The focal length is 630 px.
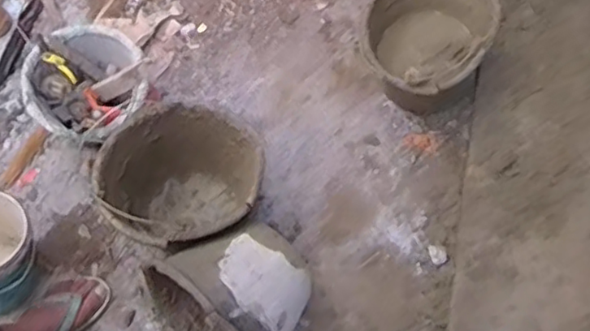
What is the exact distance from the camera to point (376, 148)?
140.4 centimetres

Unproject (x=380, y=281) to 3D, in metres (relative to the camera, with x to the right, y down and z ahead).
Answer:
(0.176, 0.239, 1.284)

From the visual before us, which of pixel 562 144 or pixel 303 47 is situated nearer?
pixel 562 144

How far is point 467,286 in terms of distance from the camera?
4.062ft

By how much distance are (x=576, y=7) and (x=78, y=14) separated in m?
1.164

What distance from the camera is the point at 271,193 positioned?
135.4 centimetres

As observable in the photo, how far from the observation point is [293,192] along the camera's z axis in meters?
1.366

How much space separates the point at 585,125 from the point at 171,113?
87.4 centimetres

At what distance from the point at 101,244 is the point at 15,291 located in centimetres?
19.0

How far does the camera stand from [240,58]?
1.486 m

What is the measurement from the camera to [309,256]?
1.306 meters

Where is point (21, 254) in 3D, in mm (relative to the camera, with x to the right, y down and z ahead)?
(-505, 164, 1156)

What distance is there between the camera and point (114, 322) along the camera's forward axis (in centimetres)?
126.3

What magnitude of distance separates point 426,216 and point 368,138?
222mm

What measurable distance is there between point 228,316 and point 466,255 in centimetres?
51.2

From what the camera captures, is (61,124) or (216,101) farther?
(216,101)

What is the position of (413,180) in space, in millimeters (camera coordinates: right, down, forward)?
(258, 33, 1364)

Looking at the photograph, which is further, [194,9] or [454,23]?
[194,9]

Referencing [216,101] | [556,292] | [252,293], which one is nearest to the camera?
[252,293]

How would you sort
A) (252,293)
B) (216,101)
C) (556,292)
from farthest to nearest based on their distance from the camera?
(216,101) → (556,292) → (252,293)

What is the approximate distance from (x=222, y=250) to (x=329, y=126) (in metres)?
0.440

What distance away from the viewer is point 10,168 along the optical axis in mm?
1386

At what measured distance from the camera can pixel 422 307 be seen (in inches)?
48.75
